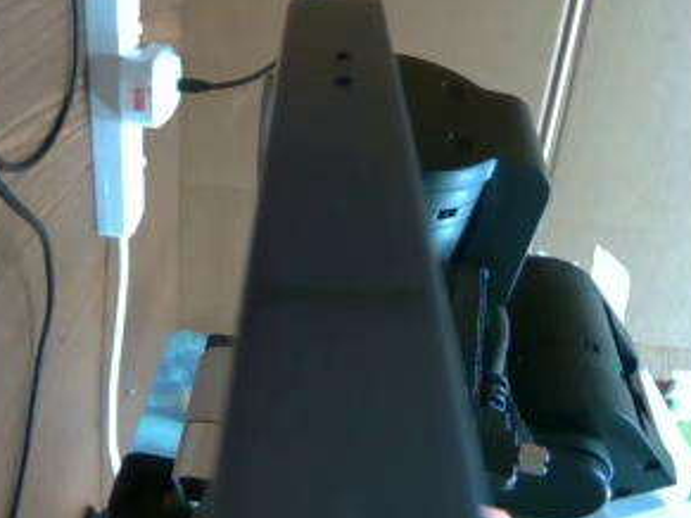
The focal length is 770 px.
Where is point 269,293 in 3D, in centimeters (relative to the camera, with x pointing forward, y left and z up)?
(6.8, 0.7, -0.3)

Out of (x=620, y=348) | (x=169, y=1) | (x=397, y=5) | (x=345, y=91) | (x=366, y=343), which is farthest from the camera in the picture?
(x=397, y=5)

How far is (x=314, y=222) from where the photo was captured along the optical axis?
0.252 feet

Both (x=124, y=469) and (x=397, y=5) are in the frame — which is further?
(x=397, y=5)

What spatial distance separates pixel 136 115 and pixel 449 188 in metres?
0.38

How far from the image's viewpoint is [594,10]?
2.853ft

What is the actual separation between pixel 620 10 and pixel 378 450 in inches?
35.94

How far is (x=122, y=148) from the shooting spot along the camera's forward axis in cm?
55.5

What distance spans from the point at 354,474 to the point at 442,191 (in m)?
0.15

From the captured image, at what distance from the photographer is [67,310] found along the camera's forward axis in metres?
0.53

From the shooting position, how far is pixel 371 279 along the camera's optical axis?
0.235ft

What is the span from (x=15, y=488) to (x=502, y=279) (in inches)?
14.19

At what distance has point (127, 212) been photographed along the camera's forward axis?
0.59m

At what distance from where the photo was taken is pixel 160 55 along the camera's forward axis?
0.52m

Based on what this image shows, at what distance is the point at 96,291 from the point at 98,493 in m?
0.19

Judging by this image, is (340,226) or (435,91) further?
(435,91)

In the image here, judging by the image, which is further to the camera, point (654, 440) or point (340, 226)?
point (654, 440)

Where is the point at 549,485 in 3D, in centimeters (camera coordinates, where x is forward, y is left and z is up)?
(24.2, -6.1, -6.8)

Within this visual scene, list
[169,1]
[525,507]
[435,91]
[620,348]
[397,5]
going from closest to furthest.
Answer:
[435,91] → [525,507] → [620,348] → [169,1] → [397,5]

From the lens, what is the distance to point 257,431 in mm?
58

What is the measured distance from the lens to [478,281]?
22.3cm

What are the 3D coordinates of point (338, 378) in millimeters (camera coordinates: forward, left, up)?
(62, 1, -10)
